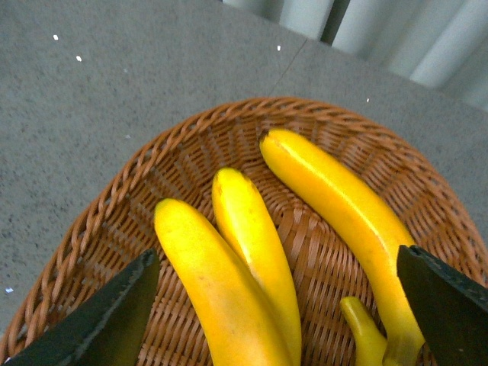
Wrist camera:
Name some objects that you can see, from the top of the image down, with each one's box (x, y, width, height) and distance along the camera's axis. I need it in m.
- brown wicker basket: [0, 98, 488, 268]; 0.229 m
- yellow banana: [260, 129, 165, 237]; 0.219 m
- yellow banana: [212, 168, 89, 198]; 0.205 m
- yellow banana: [155, 198, 136, 168]; 0.157 m
- yellow banana: [340, 297, 47, 69]; 0.193 m

